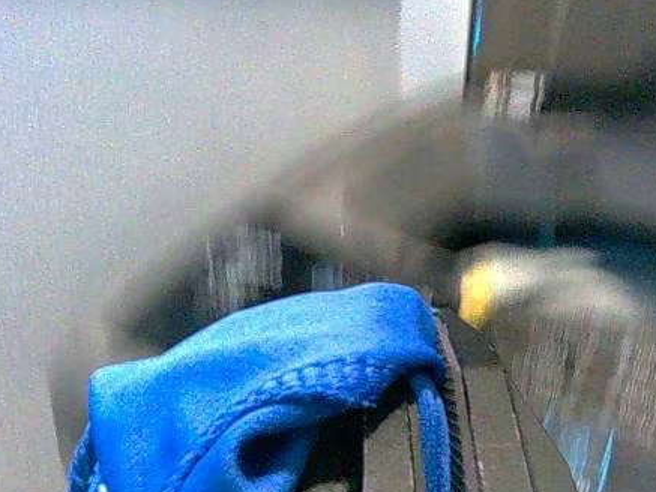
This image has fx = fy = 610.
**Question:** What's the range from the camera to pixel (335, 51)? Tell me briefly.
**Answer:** Pixel (335, 51) sits about 566 mm away.

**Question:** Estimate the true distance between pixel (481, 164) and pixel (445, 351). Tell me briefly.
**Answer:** Roughly 382 mm in a straight line.

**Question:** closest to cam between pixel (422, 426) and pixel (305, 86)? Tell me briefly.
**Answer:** Pixel (422, 426), by the look of it.

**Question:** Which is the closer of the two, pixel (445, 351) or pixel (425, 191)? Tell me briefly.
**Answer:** Pixel (445, 351) is in front.

